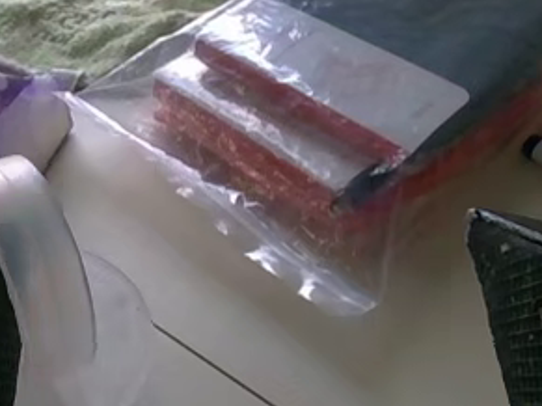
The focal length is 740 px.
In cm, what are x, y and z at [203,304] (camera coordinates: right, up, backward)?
(-3.6, -5.4, -39.5)

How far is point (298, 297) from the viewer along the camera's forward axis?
39.7 centimetres

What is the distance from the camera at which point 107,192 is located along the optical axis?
0.464 m

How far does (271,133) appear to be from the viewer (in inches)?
16.82

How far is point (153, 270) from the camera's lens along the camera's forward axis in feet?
1.355

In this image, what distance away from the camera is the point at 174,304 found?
15.57 inches

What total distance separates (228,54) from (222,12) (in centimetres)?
4.4

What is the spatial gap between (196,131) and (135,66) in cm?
6.7

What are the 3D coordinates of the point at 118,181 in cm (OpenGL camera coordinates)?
(-9.9, 1.4, -47.1)

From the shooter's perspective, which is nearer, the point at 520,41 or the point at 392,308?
the point at 392,308

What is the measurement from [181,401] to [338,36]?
0.774 feet

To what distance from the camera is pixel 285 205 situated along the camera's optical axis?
1.346 feet

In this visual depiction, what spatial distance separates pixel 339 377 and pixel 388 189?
0.101m

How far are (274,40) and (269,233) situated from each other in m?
0.127

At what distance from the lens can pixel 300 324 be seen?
38.3cm

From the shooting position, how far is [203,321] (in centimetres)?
38.7

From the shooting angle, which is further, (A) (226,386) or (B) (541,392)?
(A) (226,386)

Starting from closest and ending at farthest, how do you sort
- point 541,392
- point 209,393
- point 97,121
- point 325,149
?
point 541,392 → point 209,393 → point 325,149 → point 97,121

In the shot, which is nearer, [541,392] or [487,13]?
[541,392]

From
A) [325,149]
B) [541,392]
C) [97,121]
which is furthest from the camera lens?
[97,121]

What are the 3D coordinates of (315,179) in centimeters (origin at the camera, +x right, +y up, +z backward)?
(2.3, 1.2, -40.3)

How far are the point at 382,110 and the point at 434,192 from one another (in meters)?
0.057

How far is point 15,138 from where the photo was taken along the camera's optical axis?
0.445m
